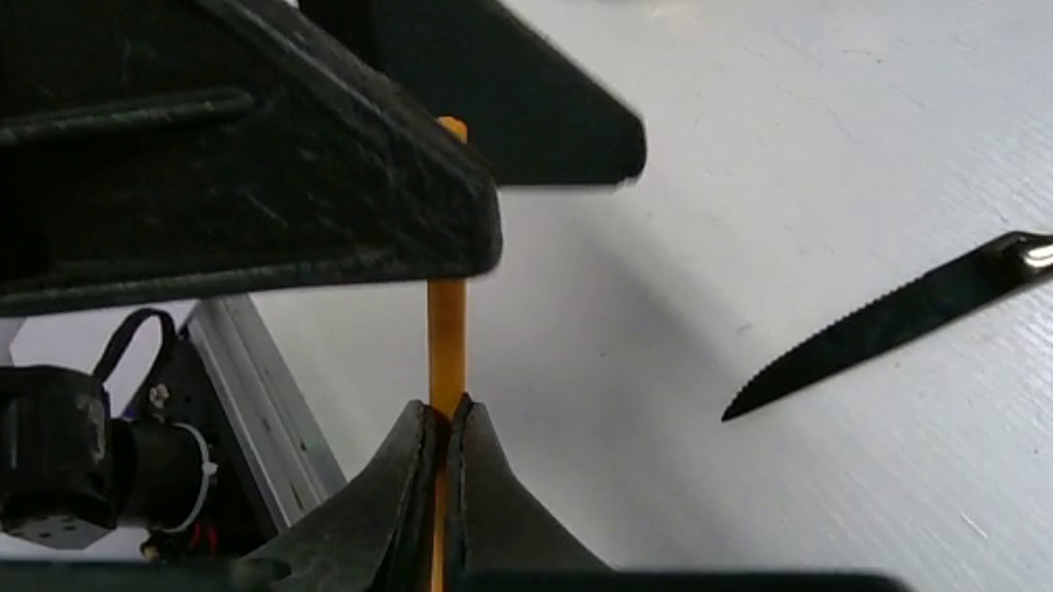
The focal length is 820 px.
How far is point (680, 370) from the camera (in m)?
0.335
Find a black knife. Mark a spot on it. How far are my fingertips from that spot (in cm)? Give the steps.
Where the fingertips would meet: at (449, 420), depth ≈ 14.9 cm
Black knife: at (1014, 263), depth ≈ 26.7 cm
Ahead = object depth - fingertip depth = 26.7 - 14.9 = 11.8 cm
Right of the fingertips ≈ 18.1 cm
Down from the fingertips ≈ -3.8 cm
Distance = √(ahead² + right² + down²) = √(11.8² + 18.1² + (-3.8)²) = 21.9 cm
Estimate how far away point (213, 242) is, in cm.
11.1
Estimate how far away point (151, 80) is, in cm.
10.7
